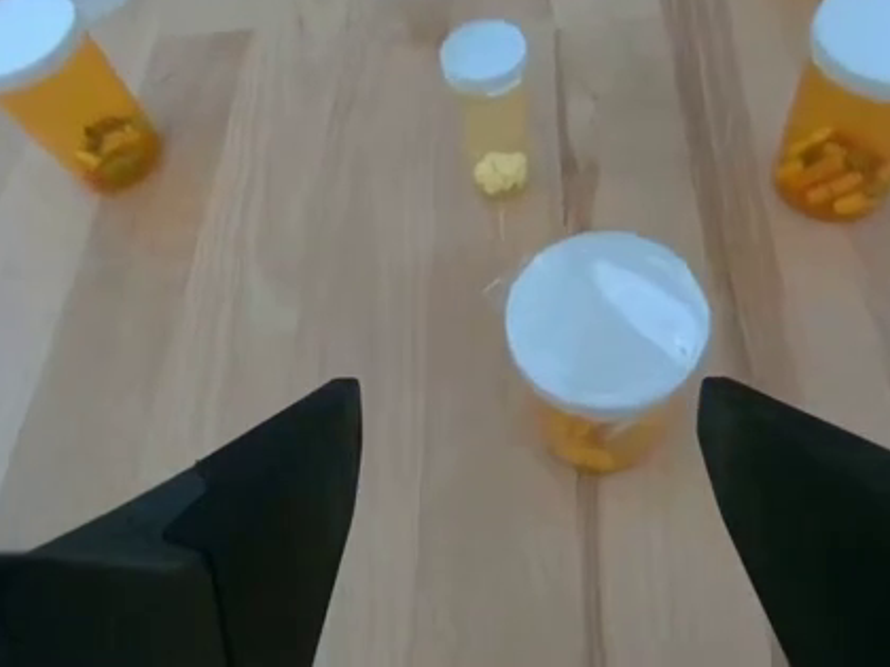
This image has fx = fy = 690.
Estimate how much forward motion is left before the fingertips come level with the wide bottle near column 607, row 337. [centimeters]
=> 4.1
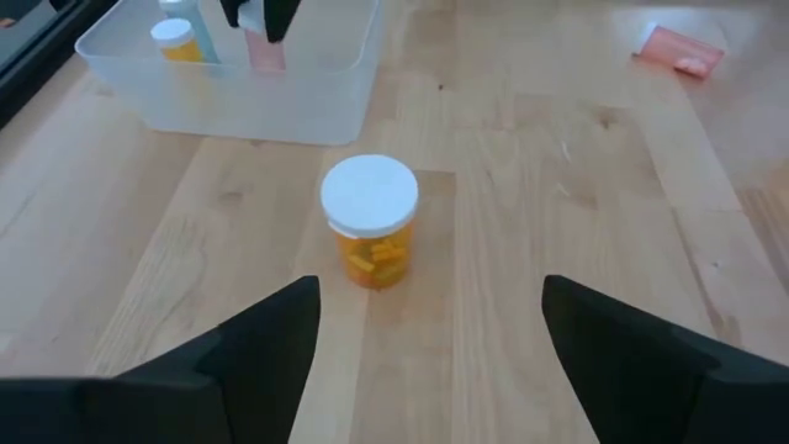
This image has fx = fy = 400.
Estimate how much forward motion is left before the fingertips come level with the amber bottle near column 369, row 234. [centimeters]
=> 6.7
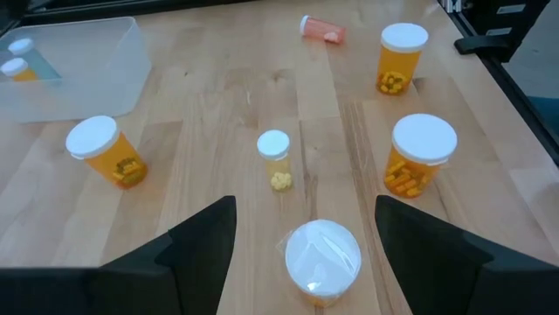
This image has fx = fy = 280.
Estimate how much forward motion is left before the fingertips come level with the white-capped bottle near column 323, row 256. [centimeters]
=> 4.1
